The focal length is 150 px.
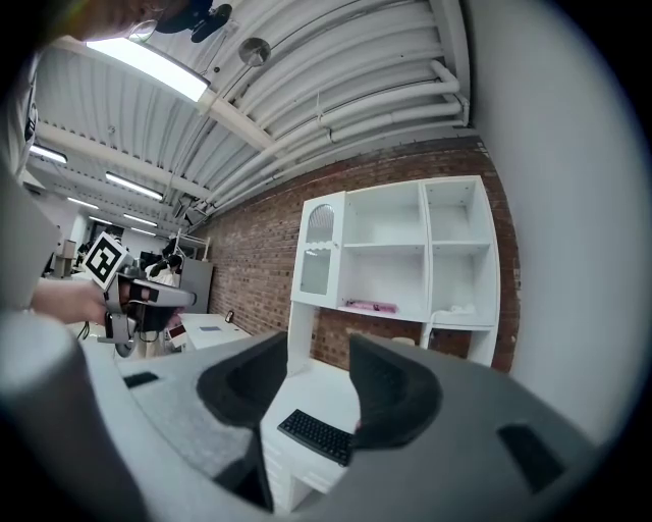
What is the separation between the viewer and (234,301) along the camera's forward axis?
1.782 meters

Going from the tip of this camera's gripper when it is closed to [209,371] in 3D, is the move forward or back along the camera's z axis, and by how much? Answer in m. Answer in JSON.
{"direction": "back", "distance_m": 0.065}

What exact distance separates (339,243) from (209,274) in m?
2.361

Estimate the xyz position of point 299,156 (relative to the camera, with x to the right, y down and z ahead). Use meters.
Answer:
(-0.190, -0.960, 1.286)

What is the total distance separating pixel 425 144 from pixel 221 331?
2573 millimetres

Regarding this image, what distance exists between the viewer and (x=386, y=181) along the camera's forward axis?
105.2 cm

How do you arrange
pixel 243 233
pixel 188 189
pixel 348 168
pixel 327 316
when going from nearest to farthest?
pixel 327 316
pixel 348 168
pixel 243 233
pixel 188 189

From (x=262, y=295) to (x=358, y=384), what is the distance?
5.209 feet

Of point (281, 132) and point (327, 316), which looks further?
point (281, 132)

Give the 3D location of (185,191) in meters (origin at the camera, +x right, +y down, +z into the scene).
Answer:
(-2.506, -1.268, 2.214)

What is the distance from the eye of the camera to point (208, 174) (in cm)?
204.8

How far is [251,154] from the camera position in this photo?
167.8cm

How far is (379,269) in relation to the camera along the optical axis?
892 millimetres

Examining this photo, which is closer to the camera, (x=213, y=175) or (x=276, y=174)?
(x=276, y=174)

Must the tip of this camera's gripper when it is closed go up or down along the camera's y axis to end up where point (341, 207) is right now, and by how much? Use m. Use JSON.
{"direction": "up", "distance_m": 0.337}

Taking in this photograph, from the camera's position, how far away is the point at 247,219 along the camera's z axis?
6.601 ft

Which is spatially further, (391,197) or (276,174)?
(276,174)

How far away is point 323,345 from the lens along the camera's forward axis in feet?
3.455

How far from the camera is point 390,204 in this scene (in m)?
0.863

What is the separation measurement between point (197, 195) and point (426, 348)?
147.08 inches

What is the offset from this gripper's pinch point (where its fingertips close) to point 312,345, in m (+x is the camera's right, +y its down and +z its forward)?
(-0.047, 0.619, 0.994)

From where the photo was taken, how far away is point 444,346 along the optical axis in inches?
25.30

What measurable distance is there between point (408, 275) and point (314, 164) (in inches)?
54.61

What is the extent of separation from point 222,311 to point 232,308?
0.314 metres

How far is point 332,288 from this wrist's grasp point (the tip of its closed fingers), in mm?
659

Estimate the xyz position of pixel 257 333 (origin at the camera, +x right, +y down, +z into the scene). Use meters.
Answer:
(-0.648, 0.789, 1.453)

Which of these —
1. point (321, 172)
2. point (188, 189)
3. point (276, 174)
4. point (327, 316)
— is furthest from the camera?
point (188, 189)
